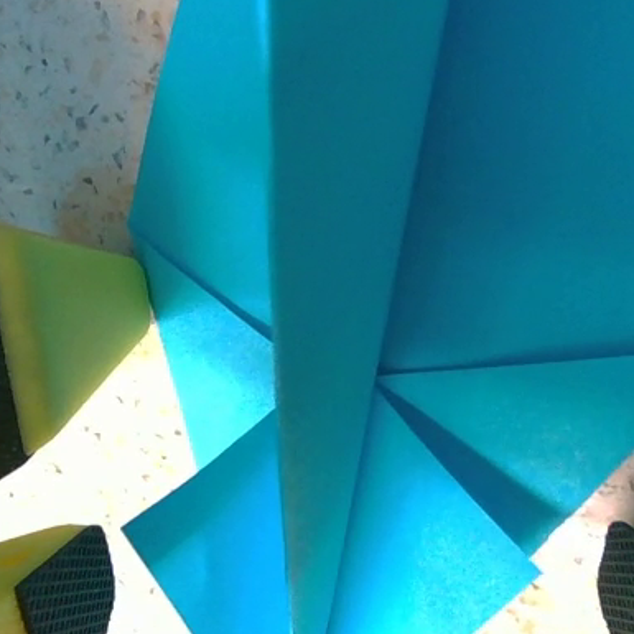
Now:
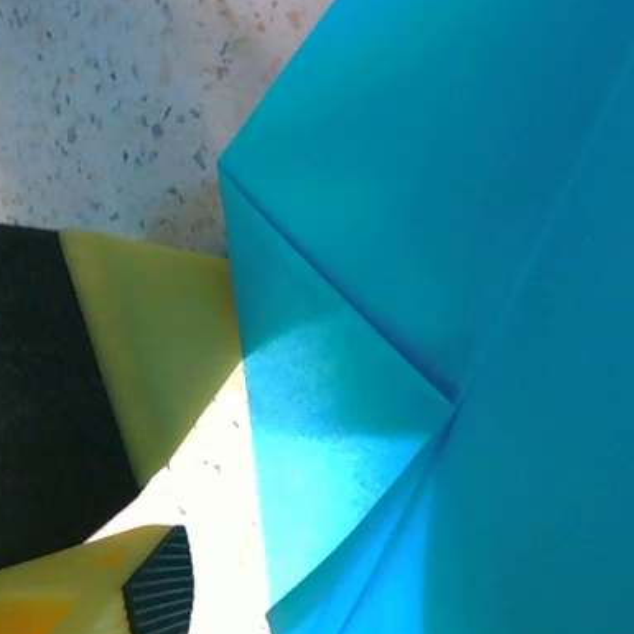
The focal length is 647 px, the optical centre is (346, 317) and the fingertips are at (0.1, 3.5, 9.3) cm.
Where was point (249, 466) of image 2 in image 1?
[127, 434]
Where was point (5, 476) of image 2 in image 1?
out of view
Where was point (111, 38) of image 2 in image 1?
[47, 27]
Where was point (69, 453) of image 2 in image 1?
out of view
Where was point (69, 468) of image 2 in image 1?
out of view
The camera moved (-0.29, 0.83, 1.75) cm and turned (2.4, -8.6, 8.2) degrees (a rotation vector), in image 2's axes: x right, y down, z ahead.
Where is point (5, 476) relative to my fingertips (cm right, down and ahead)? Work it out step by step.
Match in image 1: out of view, so can't triangulate
Estimated depth: about 7.7 cm
Right of the camera = (x - centre x) * depth / focal length = (5 - 346) * 7.7 / 647 = -4.1 cm
Down from the camera = (y - centre y) * depth / focal length = (476 - 317) * 7.7 / 647 = 1.9 cm
Offset = (right, down, depth) - fingertips = (-4.1, 1.9, 7.7) - (0.1, 3.5, 9.3) = (-4.2, -1.6, -1.6) cm
Between the fingers? no
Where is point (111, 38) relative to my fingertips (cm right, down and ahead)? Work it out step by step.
Match in image 1: (47, 27)
Lens distortion: small
Without the rotation = (47, 27) rotated by (-2.4, 8.6, -8.2) degrees = (129, 110)
Shift in y = 110 - 38 = 72 px
Pixels from centre = 110 - 317 = -207 px
Depth = (focal length * move down - pixels from centre * move ahead) / shift = (647 * 0.83 - (-207) * 1.75) / 72 = (537.01 - (-362.25)) / 72 = 899.26 / 72 = 12.5 cm
Right of the camera = (x - centre x) * depth / focal length = (111 - 346) * 12.5 / 647 = -4.5 cm
Down from the camera = (y - centre y) * depth / focal length = (38 - 317) * 12.5 / 647 = -5.4 cm
Offset = (right, down, depth) - fingertips = (-4.5, -5.4, 12.5) - (0.1, 3.5, 9.3) = (-4.6, -8.9, 3.2) cm
Between the fingers? no
